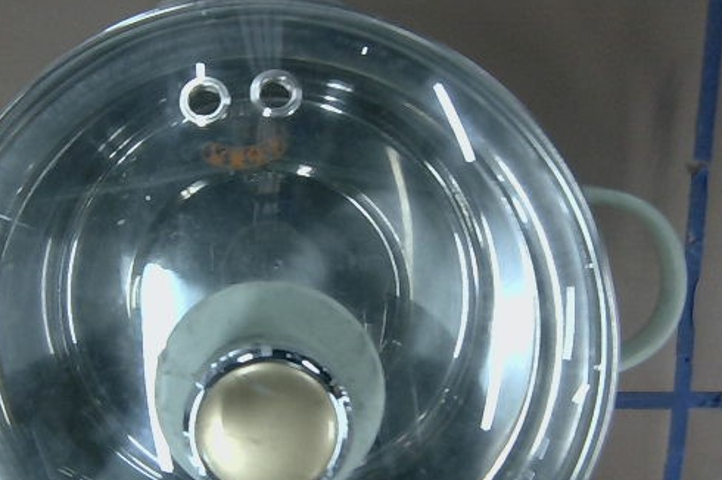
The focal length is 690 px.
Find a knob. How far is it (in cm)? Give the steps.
Location: (268, 429)
Edges: (217, 478), (316, 380)
Size in the image = √((316 − 217)² + (478 − 380)²) = 139 px
Physical size ≈ 3.8 cm
Depth = focal length × physical size ÷ size in the image = 690 × 3.8 ÷ 139 = 18.9 cm
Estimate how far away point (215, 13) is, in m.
0.22
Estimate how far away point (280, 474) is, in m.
0.18
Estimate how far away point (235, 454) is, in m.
0.18
